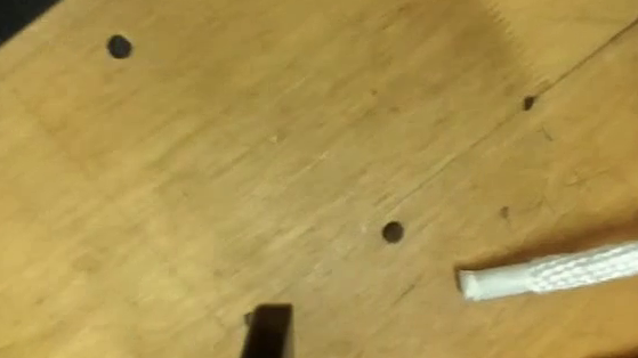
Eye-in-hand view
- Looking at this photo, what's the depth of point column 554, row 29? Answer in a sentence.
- The z-distance from the camera to point column 554, row 29 is 0.343 m.
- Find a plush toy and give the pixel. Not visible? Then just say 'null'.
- null
